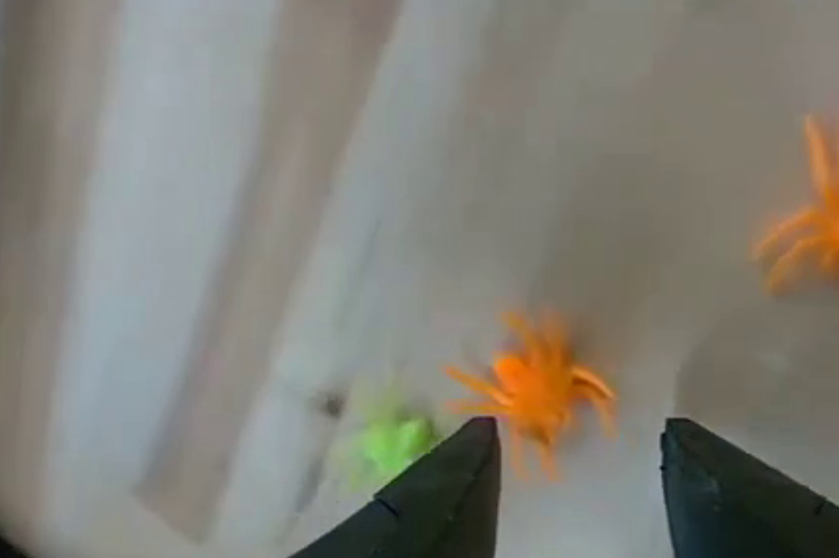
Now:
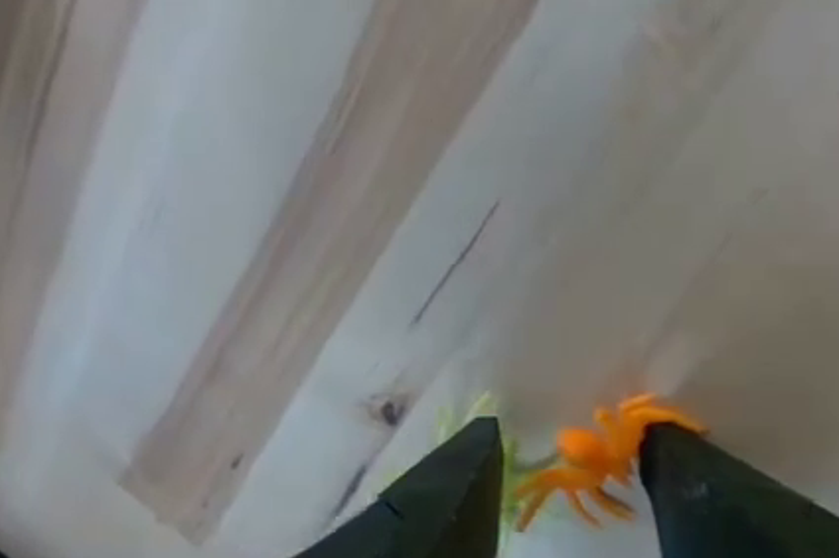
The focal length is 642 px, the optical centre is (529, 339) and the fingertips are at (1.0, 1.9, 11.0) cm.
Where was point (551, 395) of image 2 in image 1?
[454, 368]
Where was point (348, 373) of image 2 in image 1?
[297, 378]
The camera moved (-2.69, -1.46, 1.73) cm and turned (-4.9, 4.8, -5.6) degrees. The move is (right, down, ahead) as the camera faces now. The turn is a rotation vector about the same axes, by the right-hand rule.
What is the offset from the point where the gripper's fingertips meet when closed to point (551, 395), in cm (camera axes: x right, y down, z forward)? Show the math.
Same point in image 1: (454, 368)
Lens distortion: small
Corrected for the turn = (454, 368) rotated by (4.9, -4.8, 5.6) degrees = (399, 303)
Shift in x = 399 - 551 = -152 px
Pixels from centre = 399 - 529 = -130 px
Depth = (focal length * move right - pixels from centre * move ahead) / shift = (642 * (-2.69) - (-130) * 1.73) / (-152) = (-1726.98 - (-224.9)) / (-152) = -1502.08 / (-152) = 9.9 cm
Right of the camera = (x - centre x) * depth / focal length = (551 - 529) * 9.9 / 642 = 0.3 cm
Down from the camera = (y - centre y) * depth / focal length = (395 - 339) * 9.9 / 642 = 0.9 cm
Offset = (right, down, depth) - fingertips = (0.3, 0.9, 9.9) - (1.0, 1.9, 11.0) = (-0.7, -1.0, -1.1) cm
If I closed now, would that point be between the fingertips? maybe
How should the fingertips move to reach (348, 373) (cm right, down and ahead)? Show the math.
Same point in image 1: (297, 378)
Lens distortion: small
Corrected for the turn = (297, 378) rotated by (4.9, -4.8, 5.6) degrees = (234, 297)
Shift in x = 234 - 348 = -114 px
Pixels from centre = 234 - 529 = -295 px
Depth = (focal length * move right - pixels from centre * move ahead) / shift = (642 * (-2.69) - (-295) * 1.73) / (-114) = (-1726.98 - (-510.35)) / (-114) = -1216.63 / (-114) = 10.7 cm
Right of the camera = (x - centre x) * depth / focal length = (348 - 529) * 10.7 / 642 = -3.0 cm
Down from the camera = (y - centre y) * depth / focal length = (373 - 339) * 10.7 / 642 = 0.6 cm
Offset = (right, down, depth) - fingertips = (-3.0, 0.6, 10.7) - (1.0, 1.9, 11.0) = (-4.0, -1.3, -0.3) cm
If I closed now, would that point be between the fingertips? maybe
